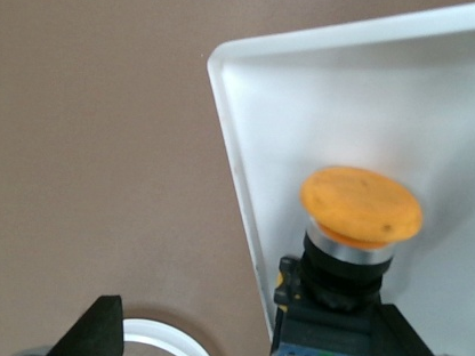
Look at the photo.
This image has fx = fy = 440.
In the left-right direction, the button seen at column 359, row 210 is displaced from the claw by 35 millimeters right.
